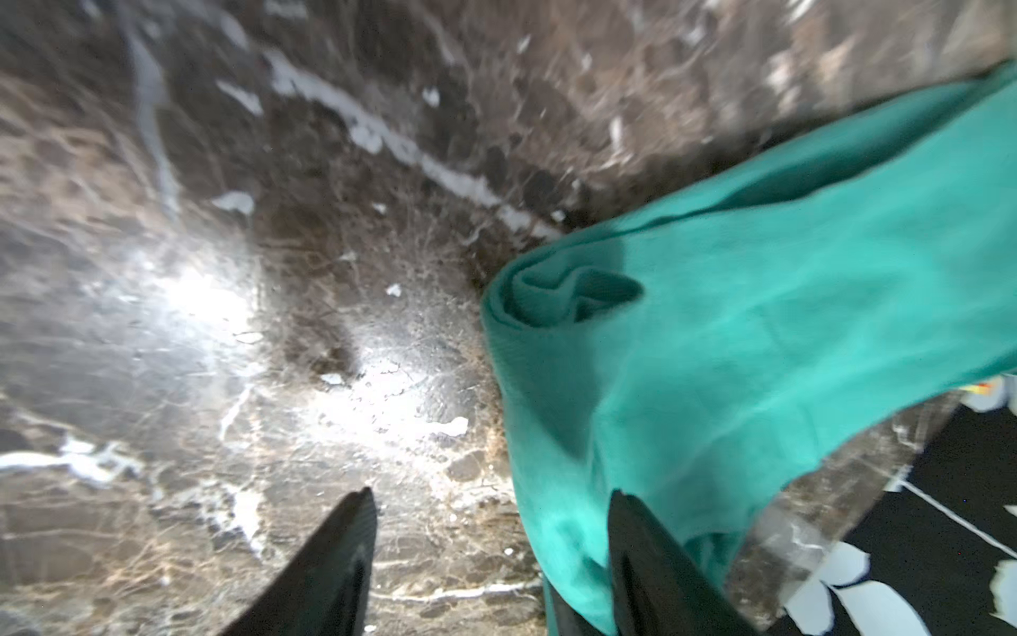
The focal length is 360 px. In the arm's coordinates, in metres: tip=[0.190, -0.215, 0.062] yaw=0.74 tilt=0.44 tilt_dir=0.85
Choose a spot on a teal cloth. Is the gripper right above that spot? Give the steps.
Teal cloth: at (725, 327)
Spot straight below the gripper: (446, 401)
Offset right in the picture ≈ 0.128 m
Offset up in the picture ≈ 0.011 m
Picture right, in the arm's axes = (cos(yaw), sin(yaw)) = (cos(0.74), sin(0.74)) = (0.738, 0.674)
Picture up, in the arm's axes = (-sin(yaw), cos(yaw)) = (-0.674, 0.738)
Move = offset right × picture right + offset up × picture up = 0.128 × (0.738, 0.674) + 0.011 × (-0.674, 0.738) = (0.087, 0.094) m
Goal = tip + move = (0.190, -0.215) + (0.087, 0.094) = (0.277, -0.121) m
Length of the move = √(0.087² + 0.094²) = 0.128 m
Lined up (within 0.02 m)? 0.128 ≥ 0.02, so no
